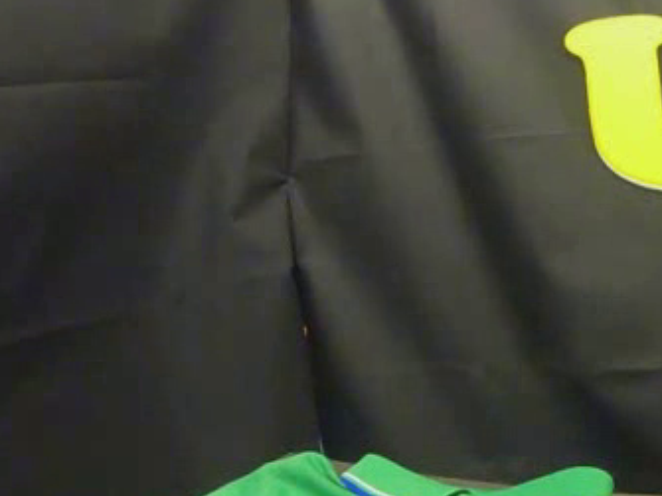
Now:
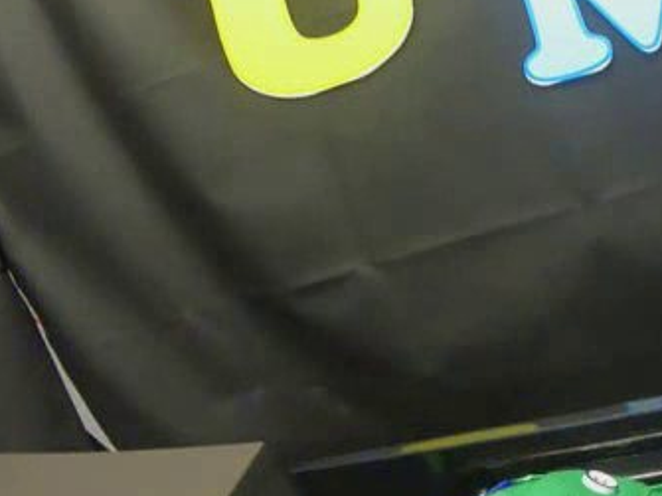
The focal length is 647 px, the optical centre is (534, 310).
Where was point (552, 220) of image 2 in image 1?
out of view
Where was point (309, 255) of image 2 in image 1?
[625, 343]
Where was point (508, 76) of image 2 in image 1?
out of view
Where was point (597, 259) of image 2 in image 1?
out of view
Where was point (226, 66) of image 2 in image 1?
[589, 140]
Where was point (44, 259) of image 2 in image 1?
[336, 277]
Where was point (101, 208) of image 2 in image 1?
[418, 243]
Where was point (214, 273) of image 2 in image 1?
[518, 337]
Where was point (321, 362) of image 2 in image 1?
[598, 448]
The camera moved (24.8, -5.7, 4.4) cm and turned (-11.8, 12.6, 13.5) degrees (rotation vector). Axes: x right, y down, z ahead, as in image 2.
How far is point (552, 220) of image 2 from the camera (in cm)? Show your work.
Match in image 1: out of view, so can't triangulate
Estimated depth ≈ 87.7 cm
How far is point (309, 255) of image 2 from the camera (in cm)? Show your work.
Match in image 1: (625, 343)
Lens distortion: too large to triangulate
Estimated depth ≈ 92.3 cm
